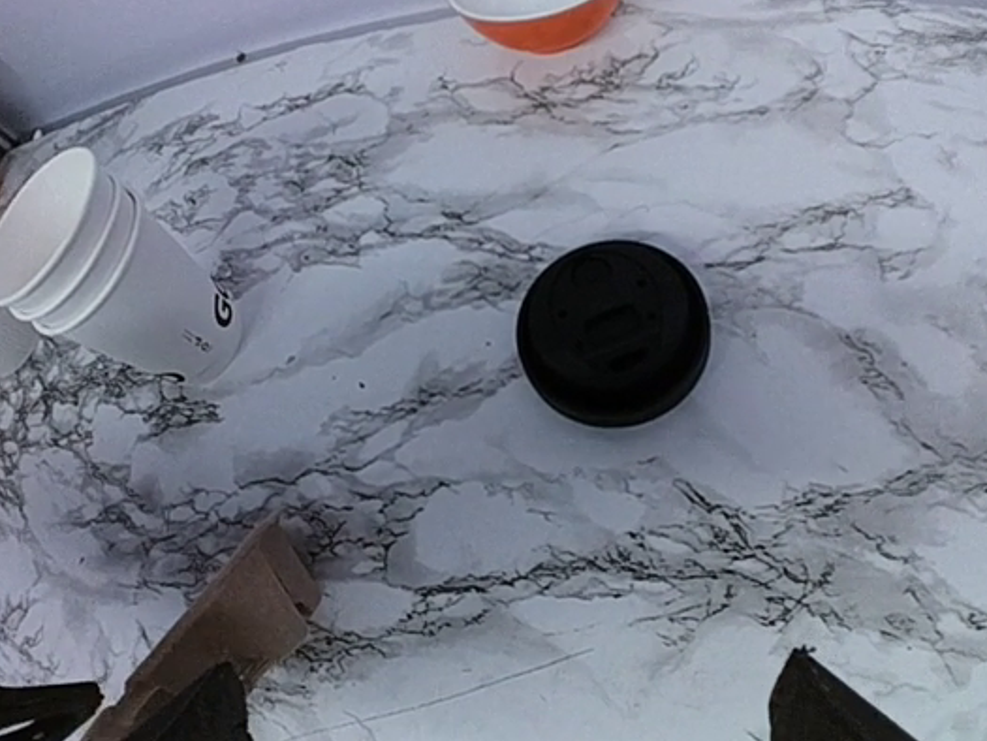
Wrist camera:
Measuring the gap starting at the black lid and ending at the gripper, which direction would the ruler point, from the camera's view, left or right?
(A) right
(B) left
B
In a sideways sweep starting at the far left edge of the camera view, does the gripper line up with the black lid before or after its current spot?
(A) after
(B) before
A
